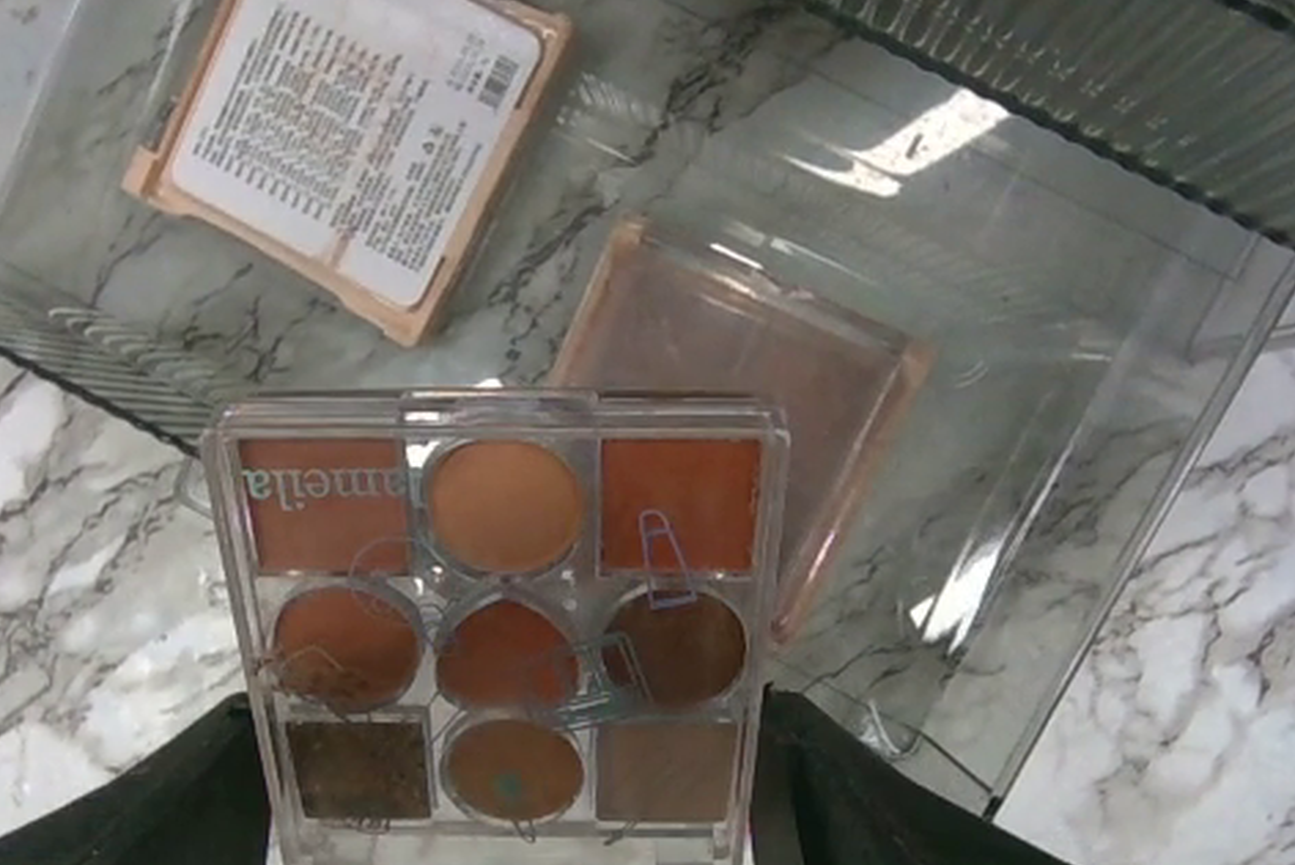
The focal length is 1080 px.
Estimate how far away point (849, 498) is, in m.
0.214
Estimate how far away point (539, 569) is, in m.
0.132
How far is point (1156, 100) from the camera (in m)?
0.139
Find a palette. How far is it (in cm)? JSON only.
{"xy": [500, 591], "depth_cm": 13.3}
